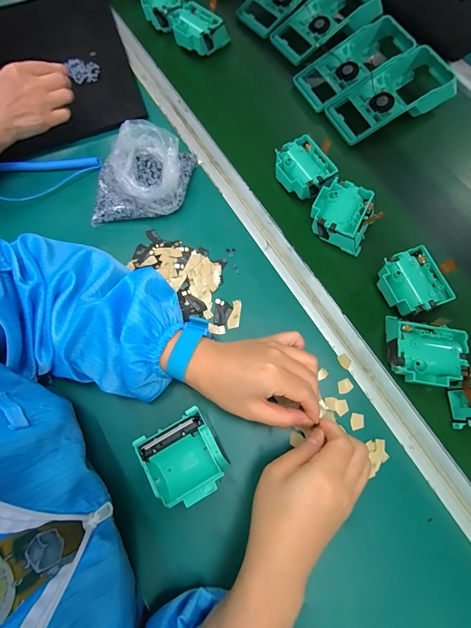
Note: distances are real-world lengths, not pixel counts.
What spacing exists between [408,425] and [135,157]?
1.627 feet

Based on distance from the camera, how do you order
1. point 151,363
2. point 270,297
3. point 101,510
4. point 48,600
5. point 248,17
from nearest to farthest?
point 48,600, point 101,510, point 151,363, point 270,297, point 248,17

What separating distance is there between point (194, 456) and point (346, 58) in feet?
2.112

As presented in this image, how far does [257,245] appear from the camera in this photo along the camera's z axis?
0.418 m

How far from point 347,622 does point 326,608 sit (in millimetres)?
23

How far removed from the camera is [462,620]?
0.305 meters

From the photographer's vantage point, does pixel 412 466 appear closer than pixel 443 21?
Yes

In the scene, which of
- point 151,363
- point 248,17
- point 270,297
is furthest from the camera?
point 248,17

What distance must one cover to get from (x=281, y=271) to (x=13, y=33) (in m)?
0.698

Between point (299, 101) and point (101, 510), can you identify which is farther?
point (299, 101)

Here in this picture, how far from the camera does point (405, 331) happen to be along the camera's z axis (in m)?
0.355

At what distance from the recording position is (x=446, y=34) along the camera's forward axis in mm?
516

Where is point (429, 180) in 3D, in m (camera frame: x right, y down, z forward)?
(0.290, -0.200, 0.460)

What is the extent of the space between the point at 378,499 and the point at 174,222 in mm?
414

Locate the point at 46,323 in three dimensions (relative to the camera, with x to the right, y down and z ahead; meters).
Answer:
(-0.184, 0.009, 0.311)

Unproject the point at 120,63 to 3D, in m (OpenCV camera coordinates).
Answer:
(-0.193, -0.422, 0.523)

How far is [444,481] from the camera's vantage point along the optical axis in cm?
33.4

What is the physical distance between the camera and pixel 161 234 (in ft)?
1.420

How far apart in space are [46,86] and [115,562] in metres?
0.533

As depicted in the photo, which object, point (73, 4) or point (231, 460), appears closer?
point (231, 460)

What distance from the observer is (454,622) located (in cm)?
30.4

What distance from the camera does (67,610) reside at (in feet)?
0.720

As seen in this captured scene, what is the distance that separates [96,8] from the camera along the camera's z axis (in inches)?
23.23
